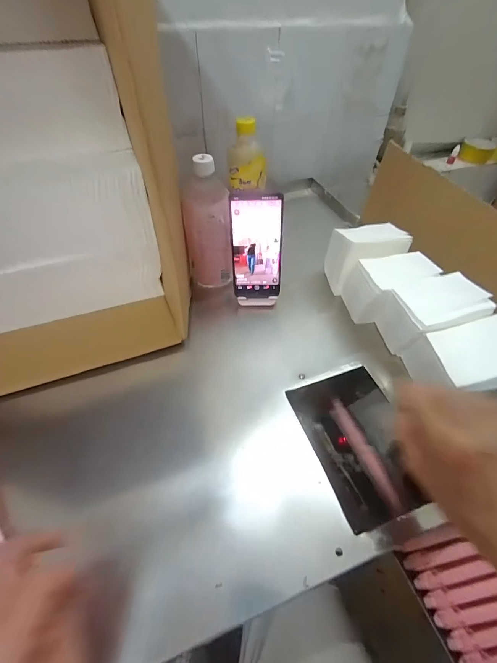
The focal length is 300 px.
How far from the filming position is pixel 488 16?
841 millimetres

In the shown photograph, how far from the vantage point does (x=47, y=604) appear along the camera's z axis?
0.20m

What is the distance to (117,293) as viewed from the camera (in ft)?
1.67

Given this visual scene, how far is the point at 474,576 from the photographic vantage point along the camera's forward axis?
322mm

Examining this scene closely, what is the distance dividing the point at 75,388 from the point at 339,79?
85.6cm

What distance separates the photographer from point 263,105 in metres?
0.61

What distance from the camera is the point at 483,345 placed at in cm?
37.5

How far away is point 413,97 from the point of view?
1038mm

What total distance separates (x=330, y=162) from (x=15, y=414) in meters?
0.87

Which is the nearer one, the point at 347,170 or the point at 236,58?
the point at 236,58

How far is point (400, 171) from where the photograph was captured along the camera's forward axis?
49.2cm

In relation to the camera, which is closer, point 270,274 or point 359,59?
point 270,274

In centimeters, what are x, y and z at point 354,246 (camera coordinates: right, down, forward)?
(15.9, -12.7, 44.5)

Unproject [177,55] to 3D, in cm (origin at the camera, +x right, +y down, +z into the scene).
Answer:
(-12.0, -46.9, 50.6)

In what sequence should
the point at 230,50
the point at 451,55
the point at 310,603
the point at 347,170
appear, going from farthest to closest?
1. the point at 451,55
2. the point at 347,170
3. the point at 230,50
4. the point at 310,603

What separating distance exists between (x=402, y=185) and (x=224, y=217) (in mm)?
305

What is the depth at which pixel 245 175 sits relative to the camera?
0.50m

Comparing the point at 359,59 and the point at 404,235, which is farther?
the point at 359,59

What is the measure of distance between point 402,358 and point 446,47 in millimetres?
1120

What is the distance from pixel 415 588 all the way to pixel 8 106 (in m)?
0.73

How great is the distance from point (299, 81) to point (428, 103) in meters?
0.72

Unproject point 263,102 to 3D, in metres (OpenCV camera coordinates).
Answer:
(0.031, -0.463, 0.603)

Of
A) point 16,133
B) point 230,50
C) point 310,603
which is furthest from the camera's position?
point 230,50
